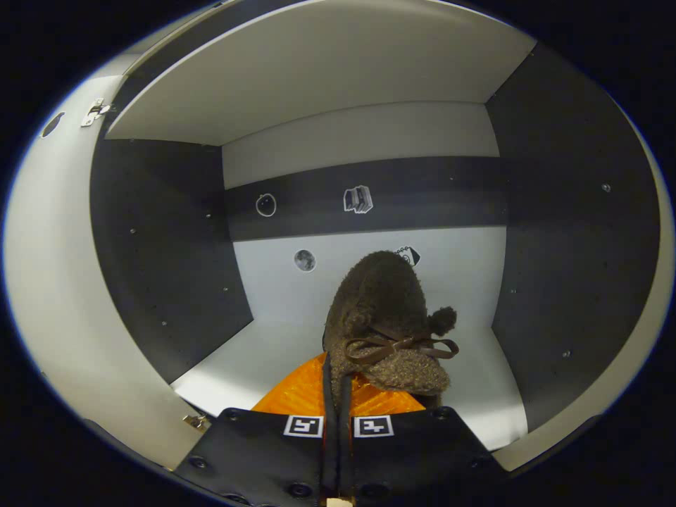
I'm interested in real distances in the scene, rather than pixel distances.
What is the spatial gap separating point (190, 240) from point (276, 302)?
0.216 meters

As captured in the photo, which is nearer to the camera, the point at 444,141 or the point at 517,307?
the point at 517,307

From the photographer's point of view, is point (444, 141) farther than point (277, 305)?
No

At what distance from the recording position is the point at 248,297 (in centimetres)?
45.0

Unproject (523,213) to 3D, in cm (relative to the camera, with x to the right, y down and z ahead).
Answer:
(23.8, -6.0, 20.9)

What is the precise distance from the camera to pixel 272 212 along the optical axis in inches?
14.88

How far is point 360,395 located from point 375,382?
0.012 meters

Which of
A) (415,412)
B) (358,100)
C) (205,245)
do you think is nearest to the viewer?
(415,412)

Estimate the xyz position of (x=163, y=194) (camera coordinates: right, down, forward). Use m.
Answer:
(-0.280, -0.110, 0.268)

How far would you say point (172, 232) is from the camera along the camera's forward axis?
0.947ft

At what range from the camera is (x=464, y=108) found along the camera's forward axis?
0.792 ft

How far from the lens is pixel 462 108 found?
243mm

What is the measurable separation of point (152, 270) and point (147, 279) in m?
0.018

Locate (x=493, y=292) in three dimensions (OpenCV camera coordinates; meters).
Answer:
(0.260, 0.072, 0.302)

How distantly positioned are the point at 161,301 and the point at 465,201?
48.7 centimetres

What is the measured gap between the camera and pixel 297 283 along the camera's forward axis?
40.2cm

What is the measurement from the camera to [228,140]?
14.04 inches

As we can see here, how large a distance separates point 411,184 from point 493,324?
0.306 meters

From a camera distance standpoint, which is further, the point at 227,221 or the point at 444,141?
the point at 227,221

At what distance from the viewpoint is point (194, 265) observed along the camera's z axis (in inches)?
13.00

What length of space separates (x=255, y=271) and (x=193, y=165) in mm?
271

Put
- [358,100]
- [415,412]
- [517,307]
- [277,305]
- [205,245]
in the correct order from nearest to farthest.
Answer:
[415,412] → [517,307] → [358,100] → [205,245] → [277,305]

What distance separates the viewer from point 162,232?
0.269m
